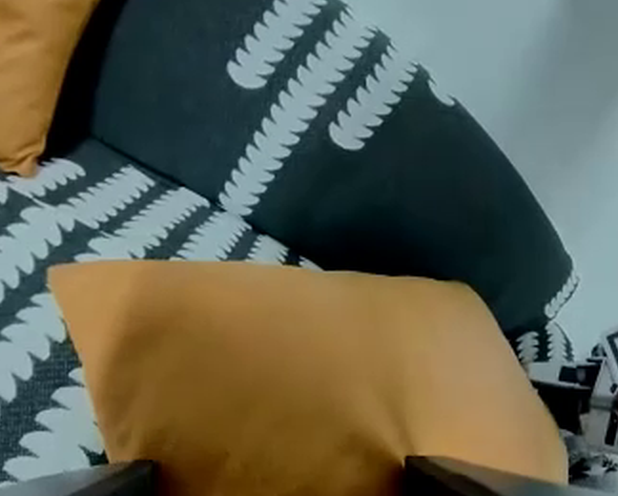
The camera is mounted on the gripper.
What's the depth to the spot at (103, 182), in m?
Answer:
0.291 m.
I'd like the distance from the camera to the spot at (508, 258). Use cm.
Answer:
43.5 cm.
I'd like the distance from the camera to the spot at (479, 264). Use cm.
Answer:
43.3 cm.
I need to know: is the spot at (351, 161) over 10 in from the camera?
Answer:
Yes.
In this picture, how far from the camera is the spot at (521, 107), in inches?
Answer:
15.6 in.
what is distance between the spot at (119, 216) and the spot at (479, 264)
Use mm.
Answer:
499 mm.
